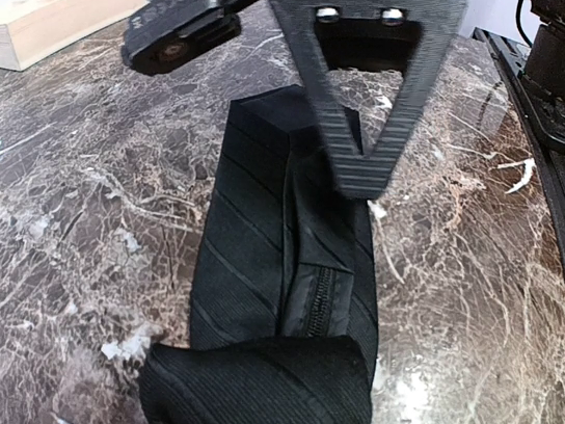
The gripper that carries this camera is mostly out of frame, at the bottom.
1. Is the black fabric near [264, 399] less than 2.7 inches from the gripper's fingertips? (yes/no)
Yes.
